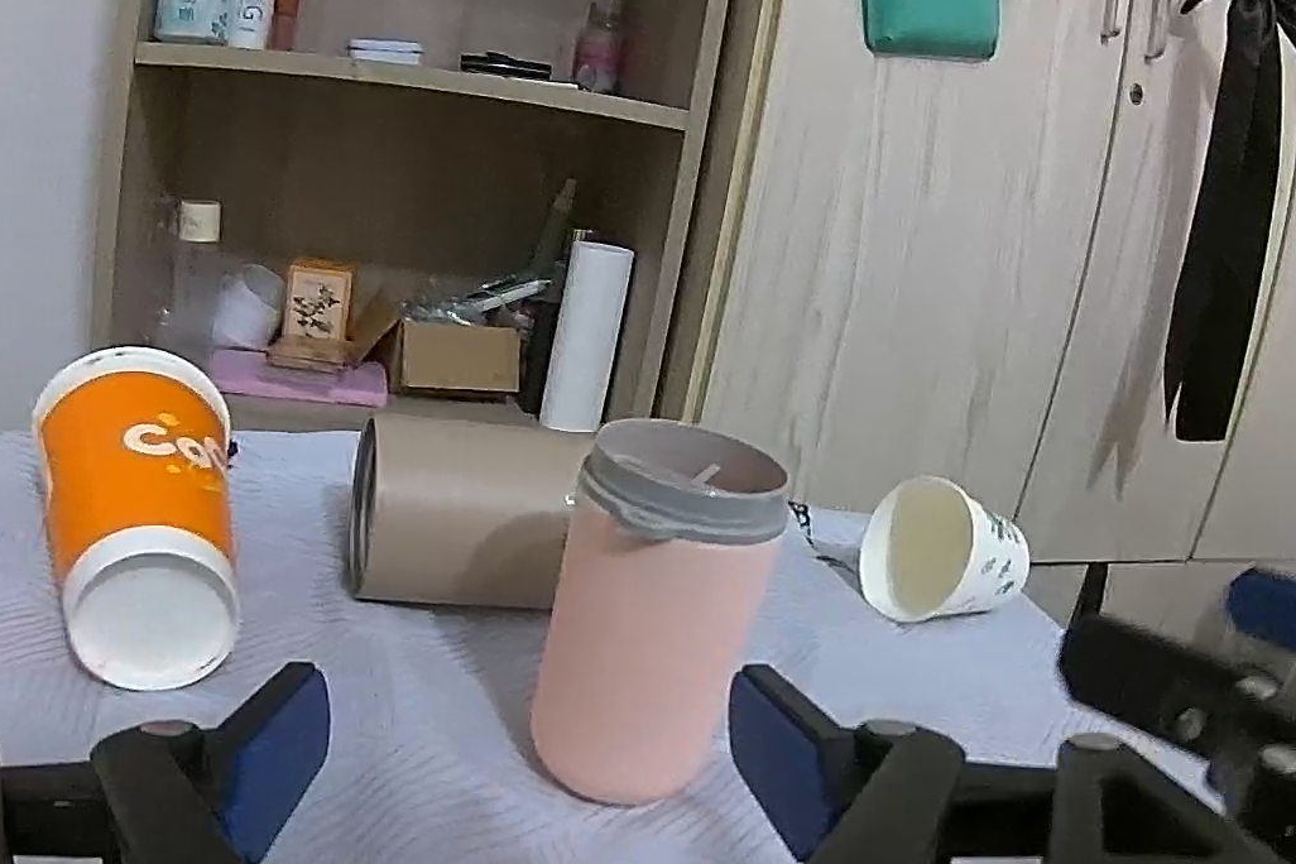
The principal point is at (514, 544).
(1) Give me the signed offset of the brown tube from the camera along each of the axes x right, y up, z backward, in centimeters.
Solution: (-2.3, -2.0, -35.9)
